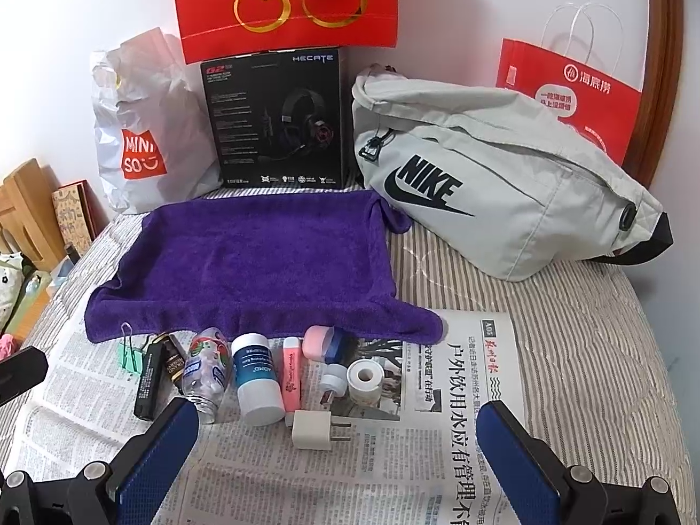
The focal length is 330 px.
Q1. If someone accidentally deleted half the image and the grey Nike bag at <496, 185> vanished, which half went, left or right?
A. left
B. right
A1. B

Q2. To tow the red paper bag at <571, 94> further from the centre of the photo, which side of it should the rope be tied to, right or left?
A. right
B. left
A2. A

